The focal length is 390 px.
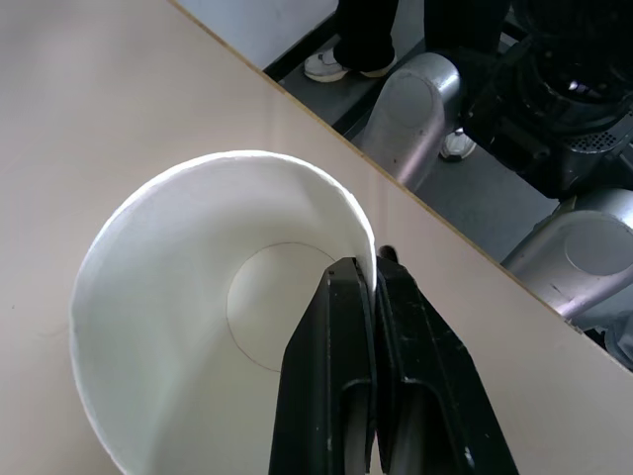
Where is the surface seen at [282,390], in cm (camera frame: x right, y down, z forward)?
(-0.5, 2.4, 6.1)

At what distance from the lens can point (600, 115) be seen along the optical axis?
0.33 m

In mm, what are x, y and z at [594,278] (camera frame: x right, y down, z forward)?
(279, 39, 386)

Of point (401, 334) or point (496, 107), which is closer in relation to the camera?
point (401, 334)

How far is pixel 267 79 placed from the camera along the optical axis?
1.003ft

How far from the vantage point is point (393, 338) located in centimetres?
6.5

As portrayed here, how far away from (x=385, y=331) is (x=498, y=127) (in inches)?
14.87

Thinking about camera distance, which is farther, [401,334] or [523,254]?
[523,254]

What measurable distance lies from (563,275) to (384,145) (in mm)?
237

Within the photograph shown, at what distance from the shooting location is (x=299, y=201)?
101mm

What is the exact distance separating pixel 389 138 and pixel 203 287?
363mm

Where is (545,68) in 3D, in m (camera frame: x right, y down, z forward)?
(0.189, -0.141, 0.319)

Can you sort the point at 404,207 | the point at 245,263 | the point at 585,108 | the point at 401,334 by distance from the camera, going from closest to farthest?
the point at 401,334
the point at 245,263
the point at 404,207
the point at 585,108

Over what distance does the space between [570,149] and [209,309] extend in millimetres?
366

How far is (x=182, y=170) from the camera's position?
0.276ft

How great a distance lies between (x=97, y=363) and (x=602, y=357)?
0.855 ft

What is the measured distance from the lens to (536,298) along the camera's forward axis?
23.9 centimetres

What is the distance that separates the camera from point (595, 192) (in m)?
0.38

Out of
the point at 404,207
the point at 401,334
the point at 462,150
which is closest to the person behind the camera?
the point at 401,334

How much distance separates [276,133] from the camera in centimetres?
29.1

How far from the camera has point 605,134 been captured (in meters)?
0.35
